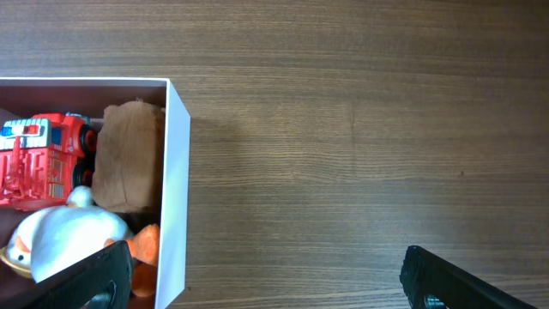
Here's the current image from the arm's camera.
The fingertips would come level with the brown toy @ (126, 185) after a forward move of 13.2 centimetres.
The side offset from the fingertips to the brown toy @ (126, 185) works out to 12.5 centimetres to the left.
